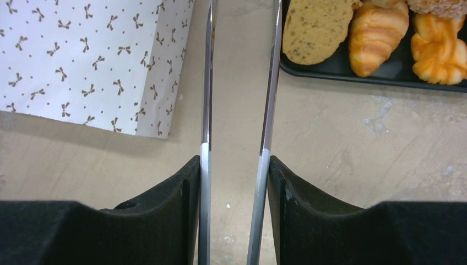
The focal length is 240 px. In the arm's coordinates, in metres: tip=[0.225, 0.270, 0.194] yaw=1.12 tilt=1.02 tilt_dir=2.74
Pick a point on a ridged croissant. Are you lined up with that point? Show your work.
Ridged croissant: at (438, 49)
Where the gripper would land if lowered vertically: (248, 163)
Offset right in the image ≈ 0.244 m
Offset up in the image ≈ 0.140 m
Image right, in the arm's axes = (cos(yaw), sin(yaw)) = (cos(1.12), sin(1.12)) = (0.436, 0.900)
Image up, in the arm's axes = (-sin(yaw), cos(yaw)) = (-0.900, 0.436)
Move = offset right · image right + offset up · image up = 0.244 · (0.436, 0.900) + 0.140 · (-0.900, 0.436) = (-0.020, 0.281) m
Target = tip + move = (0.225, 0.270) + (-0.020, 0.281) = (0.205, 0.551) m
Length of the move = √((-0.020)² + 0.281²) = 0.282 m
Lined up (within 0.02 m)? 0.282 ≥ 0.02, so no
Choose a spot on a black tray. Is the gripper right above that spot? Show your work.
Black tray: at (394, 74)
Where the gripper would land if lowered vertically: (248, 163)
Offset right in the image ≈ 0.201 m
Offset up in the image ≈ 0.118 m
Image right, in the arm's axes = (cos(yaw), sin(yaw)) = (cos(1.12), sin(1.12)) = (0.436, 0.900)
Image up, in the arm's axes = (-sin(yaw), cos(yaw)) = (-0.900, 0.436)
Move = offset right · image right + offset up · image up = 0.201 · (0.436, 0.900) + 0.118 · (-0.900, 0.436) = (-0.019, 0.232) m
Target = tip + move = (0.225, 0.270) + (-0.019, 0.232) = (0.206, 0.502) m
Length of the move = √((-0.019)² + 0.232²) = 0.233 m
Lined up (within 0.02 m)? 0.233 ≥ 0.02, so no
